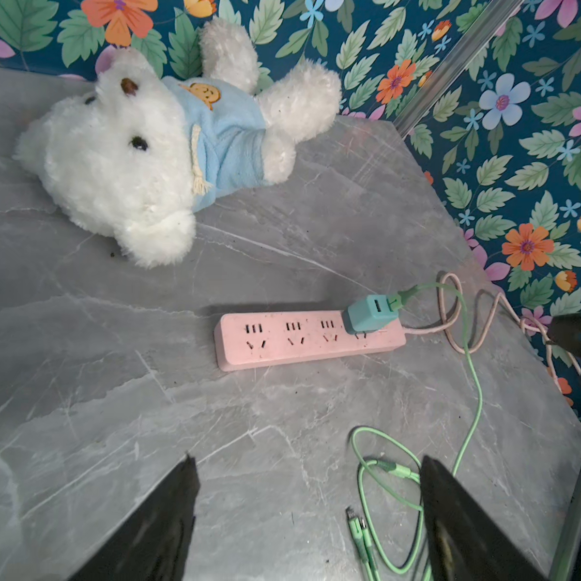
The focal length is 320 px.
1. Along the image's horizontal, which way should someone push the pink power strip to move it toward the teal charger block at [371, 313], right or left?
right
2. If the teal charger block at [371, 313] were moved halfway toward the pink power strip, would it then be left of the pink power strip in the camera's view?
no
